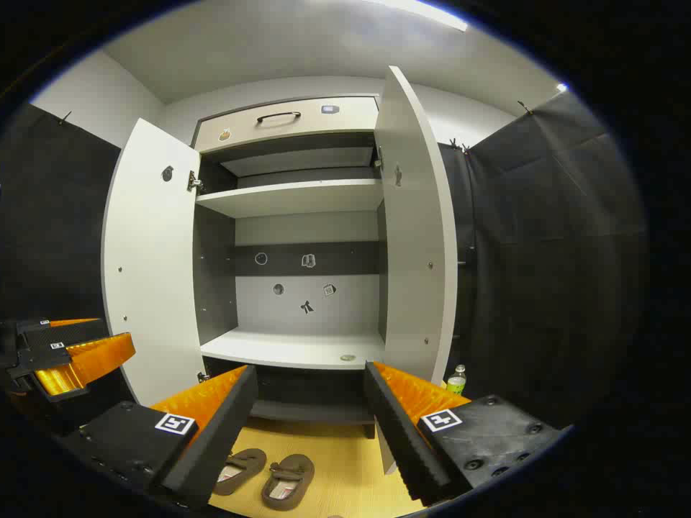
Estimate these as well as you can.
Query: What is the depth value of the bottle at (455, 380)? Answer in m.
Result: roughly 0.600 metres
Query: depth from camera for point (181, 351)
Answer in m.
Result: roughly 0.383 metres
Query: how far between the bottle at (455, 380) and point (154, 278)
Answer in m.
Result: roughly 0.902 metres
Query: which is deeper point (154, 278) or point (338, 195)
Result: point (338, 195)
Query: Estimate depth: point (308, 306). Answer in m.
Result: roughly 0.745 metres
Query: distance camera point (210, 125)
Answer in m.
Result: roughly 0.472 metres
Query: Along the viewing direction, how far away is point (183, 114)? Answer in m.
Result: roughly 1.020 metres
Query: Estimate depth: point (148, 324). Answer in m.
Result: roughly 0.298 metres
